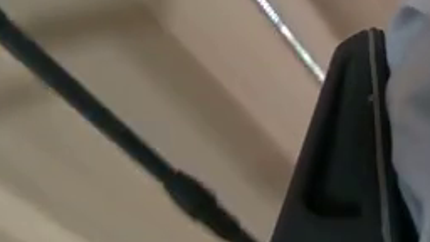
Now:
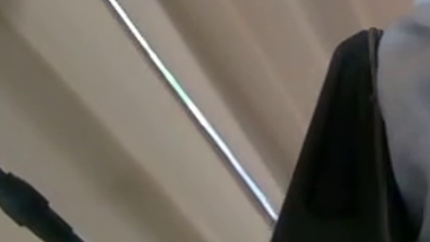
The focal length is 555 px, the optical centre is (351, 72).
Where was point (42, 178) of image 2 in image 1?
[201, 171]
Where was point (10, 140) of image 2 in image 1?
[171, 136]
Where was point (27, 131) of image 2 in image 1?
[185, 127]
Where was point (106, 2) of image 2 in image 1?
out of view
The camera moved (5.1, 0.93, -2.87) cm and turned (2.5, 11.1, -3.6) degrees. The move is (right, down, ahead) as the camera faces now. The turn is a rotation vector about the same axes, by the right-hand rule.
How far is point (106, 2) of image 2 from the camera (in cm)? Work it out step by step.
Match in image 1: out of view, so can't triangulate
Depth: about 64.2 cm
